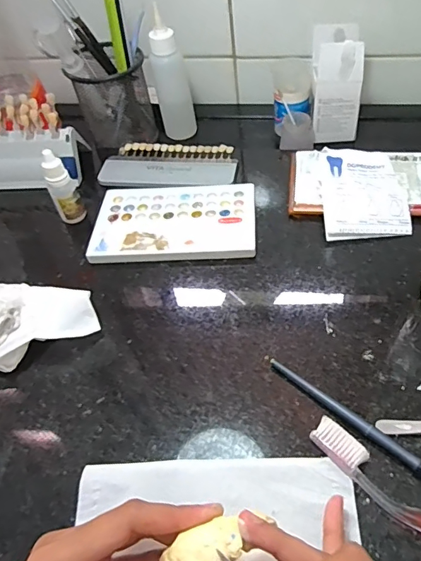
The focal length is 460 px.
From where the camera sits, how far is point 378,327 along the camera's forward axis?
357mm

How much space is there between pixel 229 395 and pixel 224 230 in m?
0.166

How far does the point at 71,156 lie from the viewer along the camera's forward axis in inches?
20.19

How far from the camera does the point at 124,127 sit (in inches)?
22.42

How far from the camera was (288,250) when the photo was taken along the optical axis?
42.5 cm

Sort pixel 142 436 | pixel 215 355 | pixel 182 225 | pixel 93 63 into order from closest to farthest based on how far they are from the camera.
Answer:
pixel 142 436
pixel 215 355
pixel 182 225
pixel 93 63

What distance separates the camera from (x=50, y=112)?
1.636ft

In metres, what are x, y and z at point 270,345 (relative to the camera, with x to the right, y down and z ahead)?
(0.049, 0.052, 0.361)

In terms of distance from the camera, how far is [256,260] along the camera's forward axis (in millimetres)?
421

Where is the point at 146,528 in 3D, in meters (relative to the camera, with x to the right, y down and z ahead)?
(-0.030, 0.118, 0.222)

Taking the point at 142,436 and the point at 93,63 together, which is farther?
the point at 93,63

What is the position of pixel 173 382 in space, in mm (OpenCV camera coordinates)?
(-26, 76, 349)

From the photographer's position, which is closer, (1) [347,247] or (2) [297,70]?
(1) [347,247]

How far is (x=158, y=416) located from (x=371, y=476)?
0.495 feet

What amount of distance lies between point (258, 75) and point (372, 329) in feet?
1.415

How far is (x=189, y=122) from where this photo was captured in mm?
589

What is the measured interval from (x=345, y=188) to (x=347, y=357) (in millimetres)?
169

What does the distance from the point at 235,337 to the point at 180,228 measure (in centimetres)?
12.9

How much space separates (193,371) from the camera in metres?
0.353

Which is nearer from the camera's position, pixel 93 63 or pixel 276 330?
pixel 276 330

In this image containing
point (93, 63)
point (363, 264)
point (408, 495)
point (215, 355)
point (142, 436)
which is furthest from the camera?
point (93, 63)

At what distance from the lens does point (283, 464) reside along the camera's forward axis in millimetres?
299

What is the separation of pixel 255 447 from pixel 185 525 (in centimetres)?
9.3
